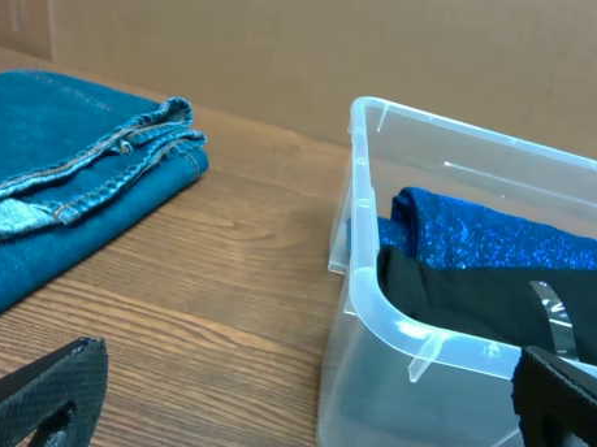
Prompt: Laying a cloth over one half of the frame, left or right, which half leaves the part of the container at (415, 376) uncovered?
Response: left

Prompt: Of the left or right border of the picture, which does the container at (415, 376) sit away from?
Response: left

